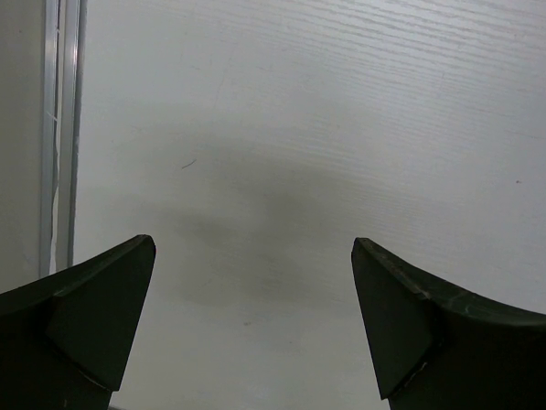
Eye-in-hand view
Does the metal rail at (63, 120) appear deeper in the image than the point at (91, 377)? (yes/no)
Yes
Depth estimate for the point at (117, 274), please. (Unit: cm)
11.5cm
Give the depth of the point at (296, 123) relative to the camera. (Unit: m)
0.240m
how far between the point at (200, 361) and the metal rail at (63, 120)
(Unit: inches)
8.9in
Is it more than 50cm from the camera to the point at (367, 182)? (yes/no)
No
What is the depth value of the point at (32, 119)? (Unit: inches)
10.5in
